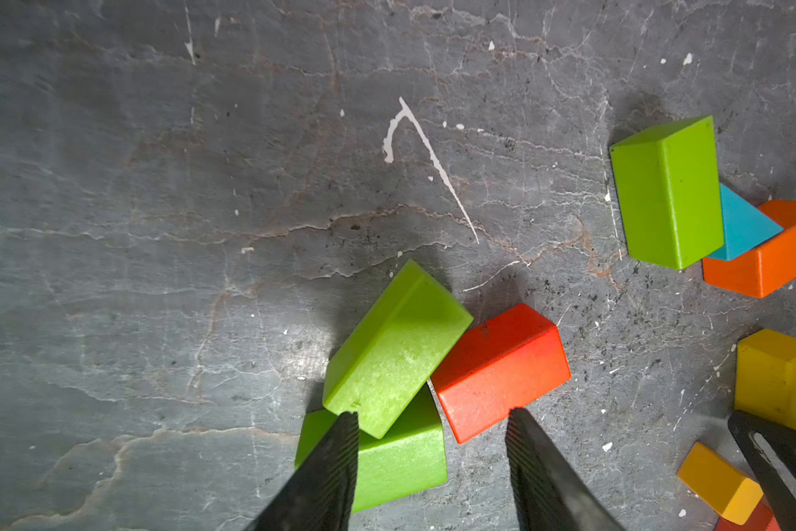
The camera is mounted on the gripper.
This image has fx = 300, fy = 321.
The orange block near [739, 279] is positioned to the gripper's right.
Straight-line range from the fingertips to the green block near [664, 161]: one hundred forty millimetres.
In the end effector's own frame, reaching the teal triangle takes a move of one hundred fifty-eight millimetres right, thirty-three millimetres up and eighty millimetres forward.
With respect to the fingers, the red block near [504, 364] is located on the right.
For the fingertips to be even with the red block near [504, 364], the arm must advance thirty-six millimetres.
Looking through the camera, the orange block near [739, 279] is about one hundred seventy-one millimetres away.
